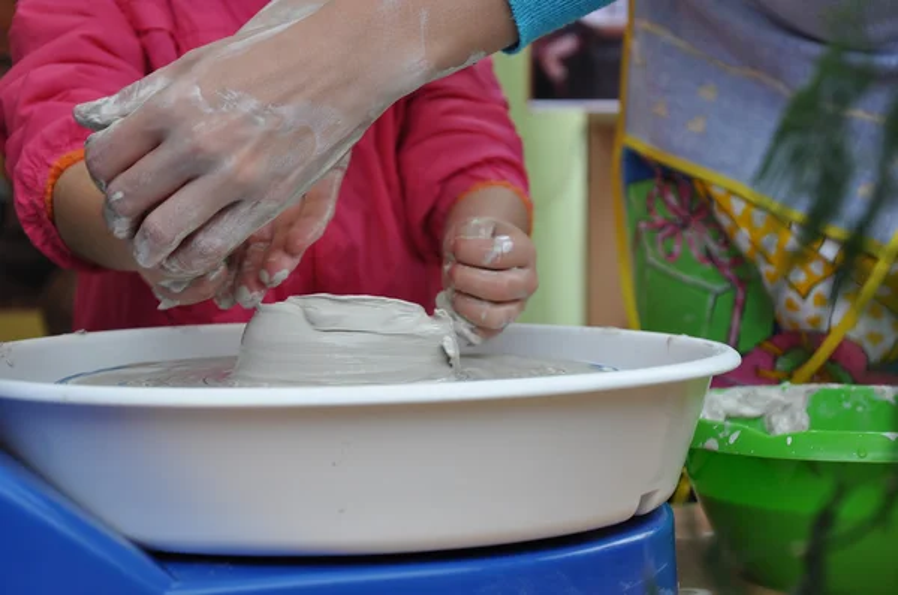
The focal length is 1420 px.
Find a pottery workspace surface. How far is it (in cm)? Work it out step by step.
Pixel: (337, 349)
Endpoints: (63, 380), (597, 367)
Size in the image = sqrt((597 - 63)^2 + (380 - 367)^2) = 534 px
Physical size ≈ 32.4 cm
Depth = focal length * physical size / size in the image = 1420 * 32.4 / 534 = 86.2 cm
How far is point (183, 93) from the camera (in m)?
0.774
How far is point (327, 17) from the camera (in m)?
0.794
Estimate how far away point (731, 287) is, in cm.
112.9
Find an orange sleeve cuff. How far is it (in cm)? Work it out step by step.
Pixel: (508, 187)
Endpoints: (475, 184), (532, 208)
Size in the image = sqrt((532 - 475)^2 + (208 - 184)^2) = 62 px
Physical size ≈ 4.9 cm
Depth = focal length * physical size / size in the image = 1420 * 4.9 / 62 = 112.2 cm
